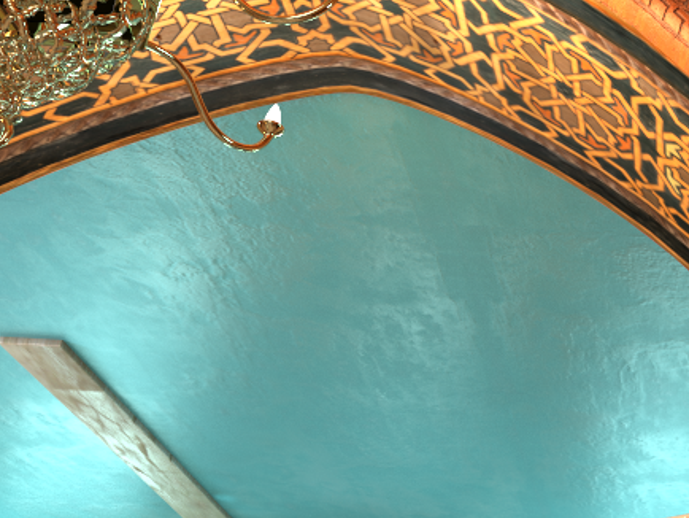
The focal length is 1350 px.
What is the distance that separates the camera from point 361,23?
499cm

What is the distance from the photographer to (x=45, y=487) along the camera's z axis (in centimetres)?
1054

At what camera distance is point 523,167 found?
5716mm

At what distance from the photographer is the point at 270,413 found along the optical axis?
8594 millimetres

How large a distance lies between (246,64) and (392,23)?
623mm

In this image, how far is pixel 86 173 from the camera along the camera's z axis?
645 cm

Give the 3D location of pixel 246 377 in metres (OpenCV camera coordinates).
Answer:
(-0.54, 0.68, 8.15)

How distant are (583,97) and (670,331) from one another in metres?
2.60

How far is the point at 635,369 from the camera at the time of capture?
7.19 metres

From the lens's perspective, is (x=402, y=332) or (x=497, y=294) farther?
(x=402, y=332)

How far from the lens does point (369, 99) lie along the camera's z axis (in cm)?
553

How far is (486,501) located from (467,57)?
17.2 feet

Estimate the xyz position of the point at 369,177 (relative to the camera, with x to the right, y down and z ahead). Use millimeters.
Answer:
(102, -342, 6020)

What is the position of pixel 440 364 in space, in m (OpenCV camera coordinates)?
(0.51, 0.57, 7.56)

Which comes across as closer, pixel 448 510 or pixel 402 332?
pixel 402 332

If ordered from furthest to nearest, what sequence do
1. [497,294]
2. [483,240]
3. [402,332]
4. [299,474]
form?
[299,474] → [402,332] → [497,294] → [483,240]

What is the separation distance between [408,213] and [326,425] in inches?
107

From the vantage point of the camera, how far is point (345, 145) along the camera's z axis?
230 inches

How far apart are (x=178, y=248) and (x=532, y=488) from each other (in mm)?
3323

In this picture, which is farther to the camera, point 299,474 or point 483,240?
point 299,474

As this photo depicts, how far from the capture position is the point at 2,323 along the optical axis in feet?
26.4

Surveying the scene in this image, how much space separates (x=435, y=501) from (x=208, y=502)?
1680 millimetres

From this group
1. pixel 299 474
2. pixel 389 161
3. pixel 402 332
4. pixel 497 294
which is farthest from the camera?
pixel 299 474
